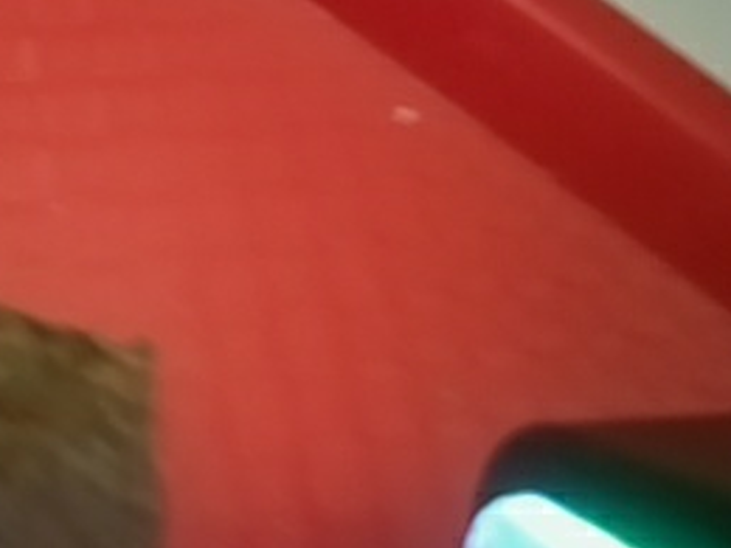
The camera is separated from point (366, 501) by 0.113 m.
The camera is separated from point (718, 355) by 0.140 m.
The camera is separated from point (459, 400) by 0.122 m.
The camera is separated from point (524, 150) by 0.137 m.
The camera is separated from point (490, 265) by 0.130 m.
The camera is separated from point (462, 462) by 0.120 m.
